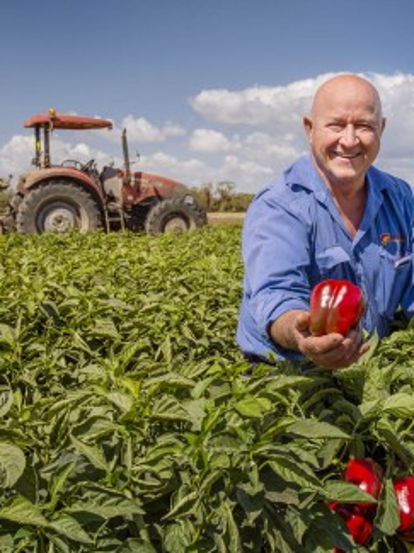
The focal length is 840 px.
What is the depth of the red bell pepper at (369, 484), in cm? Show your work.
Opposite edges: (368, 458), (368, 517)
Actual span ≈ 11.6 cm
Span in the image = 517 − 458 = 59 px
Distance = focal length × actual span / span in the image = 840 × 11.6 / 59 = 165.2 cm
